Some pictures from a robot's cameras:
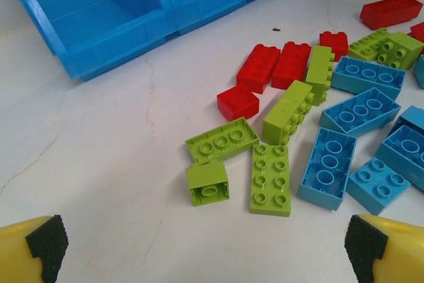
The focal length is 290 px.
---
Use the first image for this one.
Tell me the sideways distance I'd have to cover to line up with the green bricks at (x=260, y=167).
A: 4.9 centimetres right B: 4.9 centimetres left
A: 4.9 centimetres right
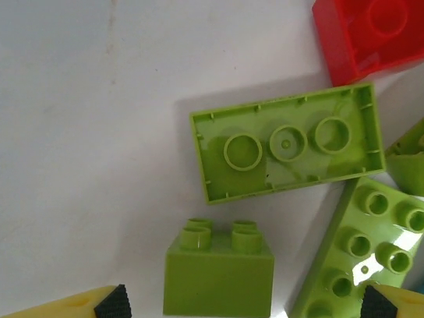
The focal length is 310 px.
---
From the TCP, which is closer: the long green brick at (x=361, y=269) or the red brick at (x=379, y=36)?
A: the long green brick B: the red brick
A: the long green brick
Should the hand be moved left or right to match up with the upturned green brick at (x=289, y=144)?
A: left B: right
B: right
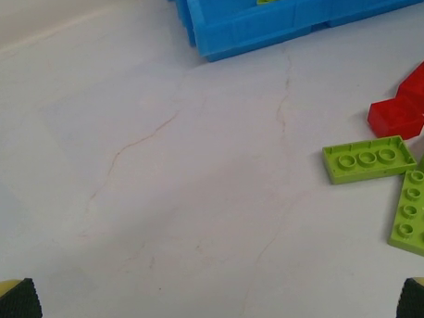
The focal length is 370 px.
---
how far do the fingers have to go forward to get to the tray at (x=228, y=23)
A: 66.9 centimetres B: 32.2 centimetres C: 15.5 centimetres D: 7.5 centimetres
B: 32.2 centimetres
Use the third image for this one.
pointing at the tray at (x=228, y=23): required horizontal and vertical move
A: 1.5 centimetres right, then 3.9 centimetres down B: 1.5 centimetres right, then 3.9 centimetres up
B: 1.5 centimetres right, then 3.9 centimetres up
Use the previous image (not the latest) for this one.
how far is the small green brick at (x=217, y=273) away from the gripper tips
1.5 centimetres
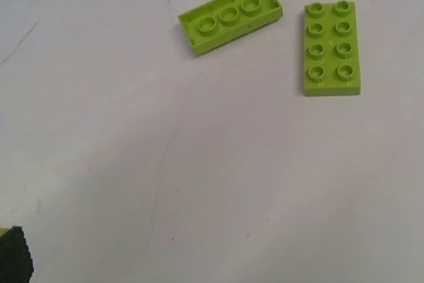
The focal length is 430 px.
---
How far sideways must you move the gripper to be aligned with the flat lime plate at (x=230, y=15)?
0.3 centimetres left
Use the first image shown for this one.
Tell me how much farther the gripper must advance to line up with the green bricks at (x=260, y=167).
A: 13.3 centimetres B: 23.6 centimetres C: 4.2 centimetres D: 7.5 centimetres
A: 13.3 centimetres
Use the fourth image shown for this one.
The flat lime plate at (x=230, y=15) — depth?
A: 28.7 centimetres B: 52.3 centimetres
A: 28.7 centimetres
